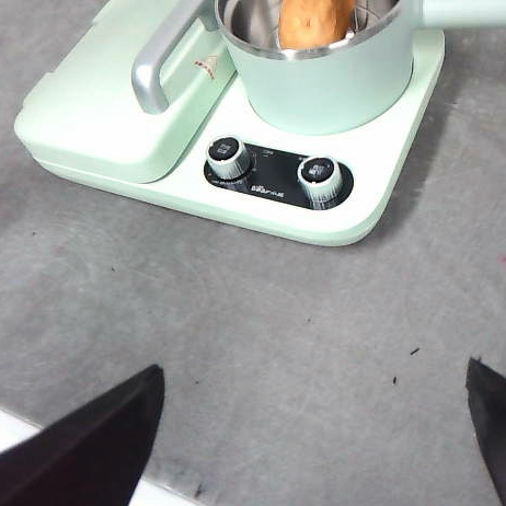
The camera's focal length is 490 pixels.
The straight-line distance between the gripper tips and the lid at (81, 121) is 408 mm.
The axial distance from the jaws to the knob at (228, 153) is 307 mm.
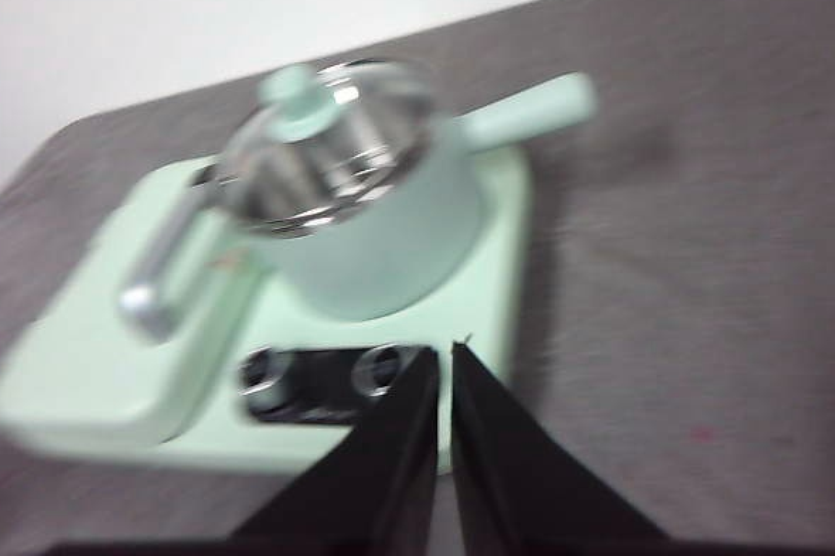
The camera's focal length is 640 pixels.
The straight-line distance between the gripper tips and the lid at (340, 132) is 282 mm.
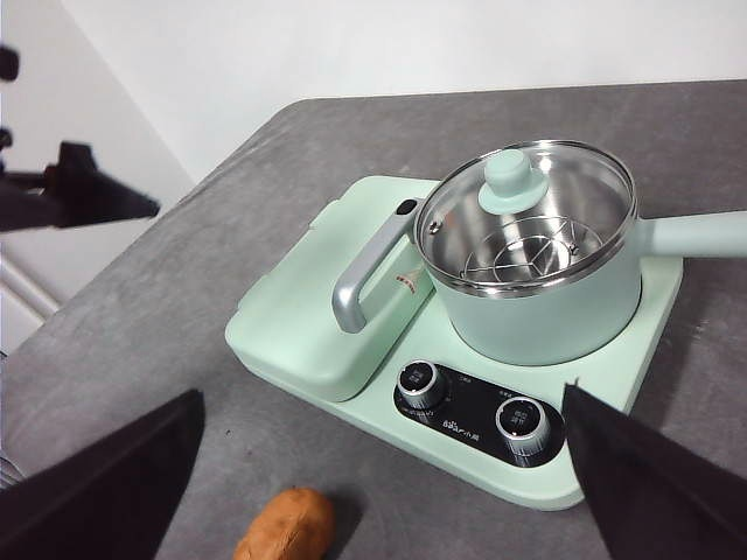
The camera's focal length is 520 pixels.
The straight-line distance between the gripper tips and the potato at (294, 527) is 308 mm.
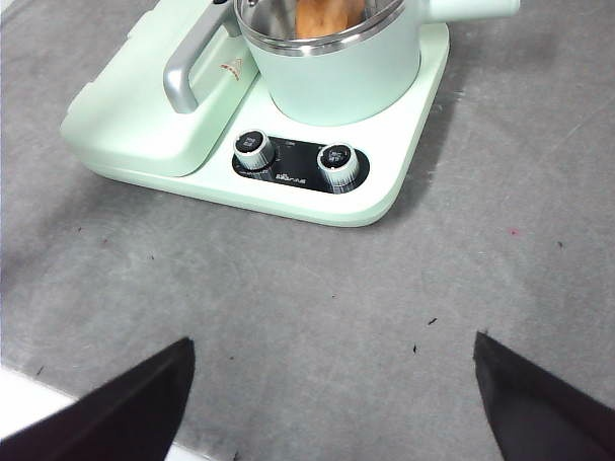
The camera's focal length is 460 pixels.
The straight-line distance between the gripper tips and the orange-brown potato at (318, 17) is 343 mm.
